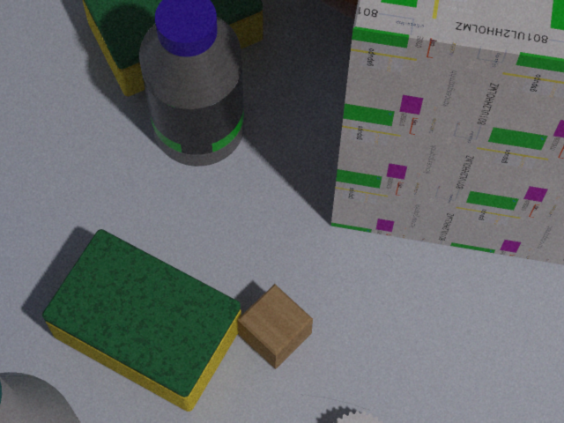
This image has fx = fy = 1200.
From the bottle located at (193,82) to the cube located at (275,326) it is 131 mm.
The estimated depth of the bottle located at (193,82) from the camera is 602 mm.
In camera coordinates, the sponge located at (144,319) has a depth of 606 mm.
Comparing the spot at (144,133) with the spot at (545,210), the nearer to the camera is the spot at (545,210).
